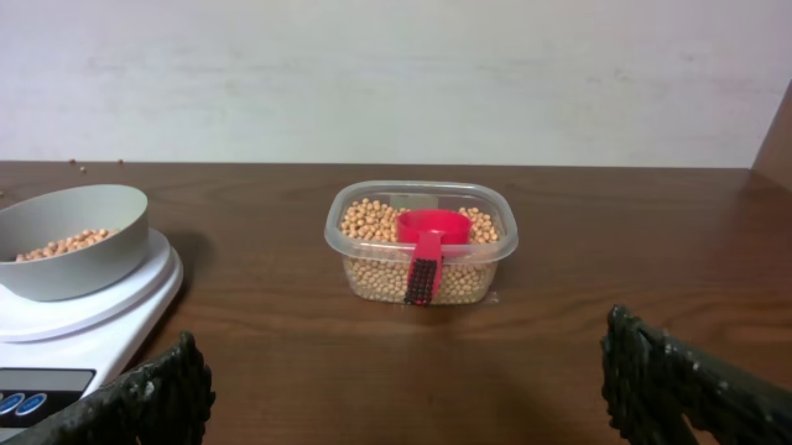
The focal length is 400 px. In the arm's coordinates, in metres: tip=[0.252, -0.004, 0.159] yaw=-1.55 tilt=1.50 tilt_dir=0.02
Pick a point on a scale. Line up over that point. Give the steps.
Scale: pixel (69, 339)
Where the gripper would land: below the image
Gap right in the image ≈ -0.231 m
Gap up in the image ≈ 0.143 m
Image right, in the arm's axes = (cos(yaw), sin(yaw)) = (cos(-1.55), sin(-1.55)) = (0.021, -1.000)
Image up, in the arm's axes = (-sin(yaw), cos(yaw)) = (1.000, 0.021)
Move = gap right × image right + gap up × image up = -0.231 × (0.021, -1.000) + 0.143 × (1.000, 0.021) = (0.138, 0.234) m
Goal = tip + move = (0.252, -0.004) + (0.138, 0.234) = (0.390, 0.230) m
Length of the move = √(0.138² + 0.234²) = 0.272 m
Lined up before the move (within 0.02 m)? 0.272 ≥ 0.02, so no
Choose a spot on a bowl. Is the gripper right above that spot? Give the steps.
Bowl: pixel (51, 216)
Where the gripper would land: below the image
Gap right in the image ≈ -0.299 m
Gap up in the image ≈ 0.238 m
Image right, in the arm's axes = (cos(yaw), sin(yaw)) = (cos(-1.55), sin(-1.55)) = (0.021, -1.000)
Image up, in the arm's axes = (-sin(yaw), cos(yaw)) = (1.000, 0.021)
Move = gap right × image right + gap up × image up = -0.299 × (0.021, -1.000) + 0.238 × (1.000, 0.021) = (0.232, 0.304) m
Goal = tip + move = (0.252, -0.004) + (0.232, 0.304) = (0.484, 0.300) m
Length of the move = √(0.232² + 0.304²) = 0.382 m
Lined up (within 0.02 m)? 0.382 ≥ 0.02, so no
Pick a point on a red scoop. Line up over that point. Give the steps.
Red scoop: pixel (449, 224)
Where the gripper would land: below the image
Gap right in the image ≈ 0.051 m
Gap up in the image ≈ 0.248 m
Image right, in the arm's axes = (cos(yaw), sin(yaw)) = (cos(-1.55), sin(-1.55)) = (0.021, -1.000)
Image up, in the arm's axes = (-sin(yaw), cos(yaw)) = (1.000, 0.021)
Move = gap right × image right + gap up × image up = 0.051 × (0.021, -1.000) + 0.248 × (1.000, 0.021) = (0.249, -0.046) m
Goal = tip + move = (0.252, -0.004) + (0.249, -0.046) = (0.501, -0.050) m
Length of the move = √(0.249² + (-0.046)²) = 0.253 m
Lined up before the move (within 0.02 m)? 0.253 ≥ 0.02, so no
